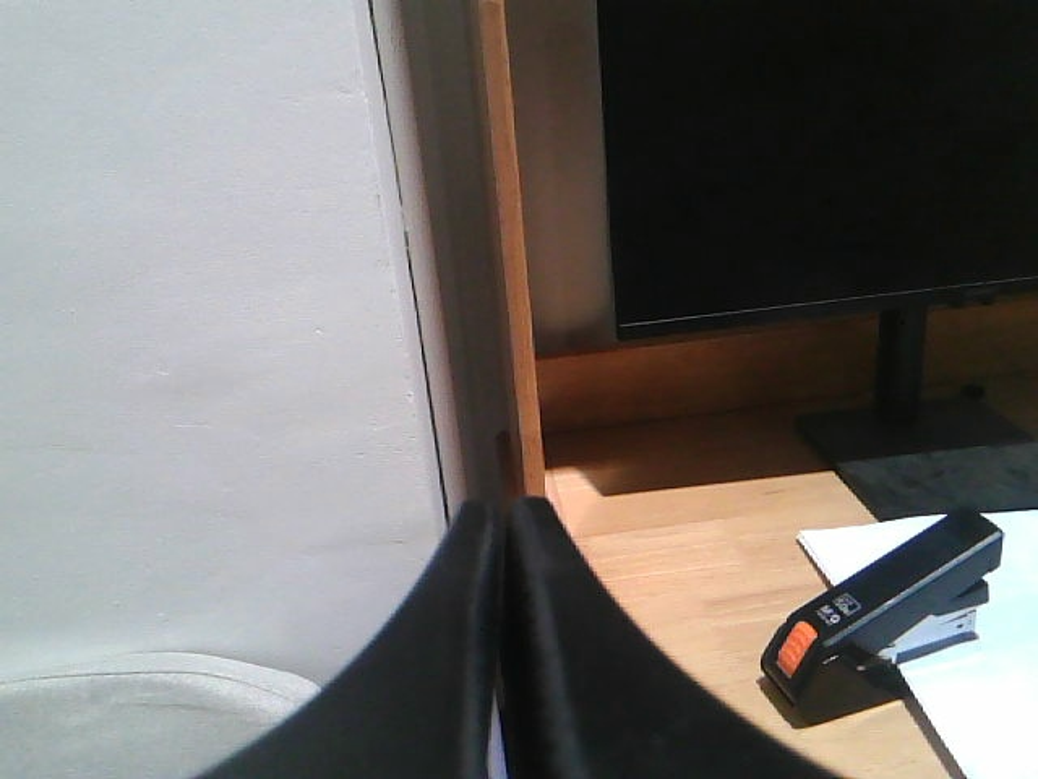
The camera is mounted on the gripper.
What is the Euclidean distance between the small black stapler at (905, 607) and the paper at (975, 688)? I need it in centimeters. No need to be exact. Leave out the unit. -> 6
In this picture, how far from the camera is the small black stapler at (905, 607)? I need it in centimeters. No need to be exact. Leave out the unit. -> 43
